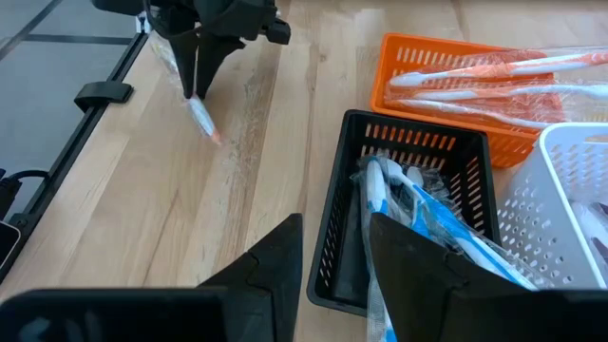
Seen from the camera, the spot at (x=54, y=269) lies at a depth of 24 cm.
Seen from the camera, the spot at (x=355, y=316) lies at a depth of 22 cm.
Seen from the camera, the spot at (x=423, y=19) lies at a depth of 42 cm.
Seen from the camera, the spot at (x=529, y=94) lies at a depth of 25 cm.
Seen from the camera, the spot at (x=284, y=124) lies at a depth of 32 cm.
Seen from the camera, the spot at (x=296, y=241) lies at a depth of 8 cm.
